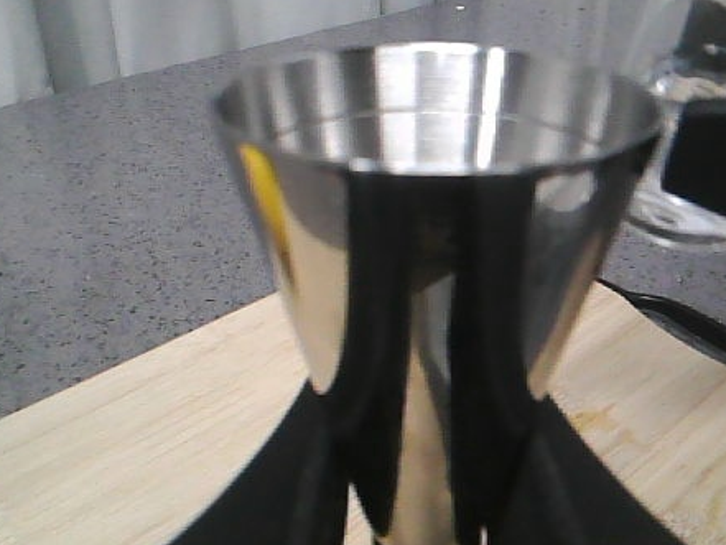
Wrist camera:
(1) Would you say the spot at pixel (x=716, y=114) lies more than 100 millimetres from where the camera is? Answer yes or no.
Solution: yes
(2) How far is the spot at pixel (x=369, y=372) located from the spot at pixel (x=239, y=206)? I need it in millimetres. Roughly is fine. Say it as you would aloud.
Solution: three hundred eighty millimetres
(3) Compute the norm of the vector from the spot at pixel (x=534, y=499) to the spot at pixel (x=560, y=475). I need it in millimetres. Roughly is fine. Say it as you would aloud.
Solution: five millimetres
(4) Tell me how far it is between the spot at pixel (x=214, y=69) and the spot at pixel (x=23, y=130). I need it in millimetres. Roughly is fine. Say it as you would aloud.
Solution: one hundred forty-five millimetres
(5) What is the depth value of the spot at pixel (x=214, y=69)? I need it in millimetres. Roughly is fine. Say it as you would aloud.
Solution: six hundred thirteen millimetres
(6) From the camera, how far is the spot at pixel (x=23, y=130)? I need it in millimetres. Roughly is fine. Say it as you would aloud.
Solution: five hundred thirty-two millimetres
